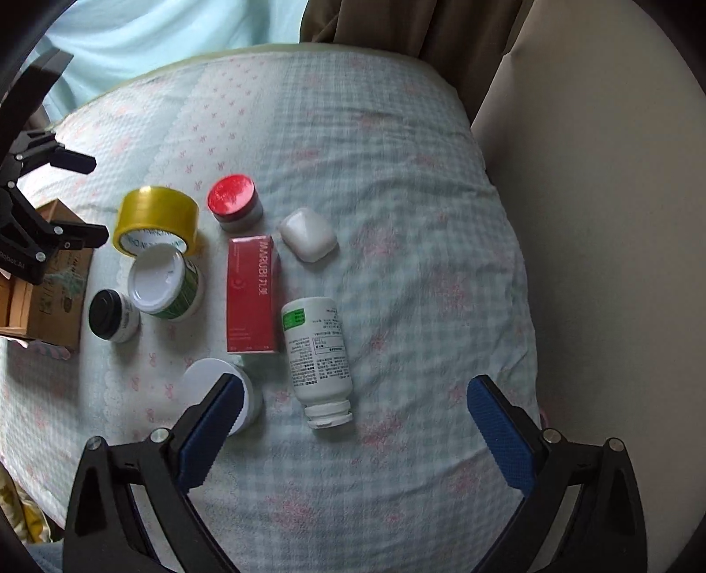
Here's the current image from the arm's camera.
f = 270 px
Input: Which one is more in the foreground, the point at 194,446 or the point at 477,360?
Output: the point at 194,446
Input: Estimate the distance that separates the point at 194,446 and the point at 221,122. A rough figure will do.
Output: 0.43 meters
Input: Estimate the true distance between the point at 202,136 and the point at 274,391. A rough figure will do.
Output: 0.36 meters
